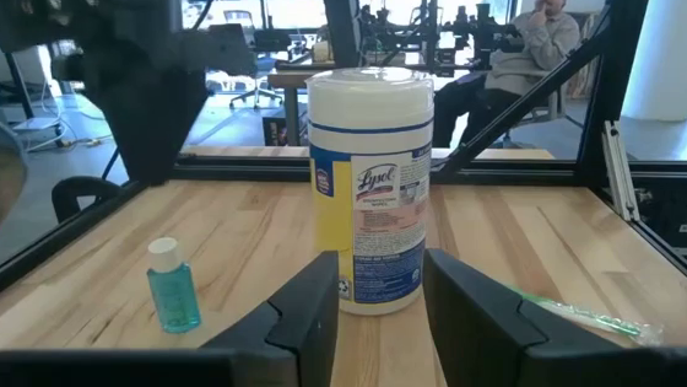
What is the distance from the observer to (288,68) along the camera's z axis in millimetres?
1981

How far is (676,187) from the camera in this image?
0.600 metres

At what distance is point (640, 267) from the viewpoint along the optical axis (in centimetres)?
42.8

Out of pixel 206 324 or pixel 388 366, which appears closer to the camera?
pixel 388 366

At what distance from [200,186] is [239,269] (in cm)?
27.6

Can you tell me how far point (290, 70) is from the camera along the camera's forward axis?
1971mm

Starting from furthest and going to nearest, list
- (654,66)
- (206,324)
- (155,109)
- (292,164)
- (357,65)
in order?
1. (654,66)
2. (292,164)
3. (357,65)
4. (206,324)
5. (155,109)

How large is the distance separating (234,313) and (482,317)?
1.151 ft

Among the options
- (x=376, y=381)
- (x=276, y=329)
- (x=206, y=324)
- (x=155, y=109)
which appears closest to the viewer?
(x=276, y=329)

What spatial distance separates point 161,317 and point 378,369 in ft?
0.650

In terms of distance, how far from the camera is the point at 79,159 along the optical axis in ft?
11.248

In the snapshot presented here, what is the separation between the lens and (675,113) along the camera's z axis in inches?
138.42

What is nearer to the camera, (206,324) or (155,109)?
(155,109)

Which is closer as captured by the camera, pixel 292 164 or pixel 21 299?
pixel 21 299

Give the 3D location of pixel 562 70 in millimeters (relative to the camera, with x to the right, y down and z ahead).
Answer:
(315, -177, 561)

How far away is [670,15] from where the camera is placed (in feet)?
10.598

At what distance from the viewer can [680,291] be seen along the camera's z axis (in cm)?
39.0

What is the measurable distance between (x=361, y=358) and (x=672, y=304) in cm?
30.6

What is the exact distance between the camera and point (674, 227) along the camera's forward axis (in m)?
0.618

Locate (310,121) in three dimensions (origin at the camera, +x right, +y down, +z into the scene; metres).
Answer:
(-0.026, -0.059, 0.325)

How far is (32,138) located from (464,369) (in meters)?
4.732

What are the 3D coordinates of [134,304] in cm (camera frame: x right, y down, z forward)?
(-21.0, 11.1, 40.1)

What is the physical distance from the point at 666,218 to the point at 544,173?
0.203 metres
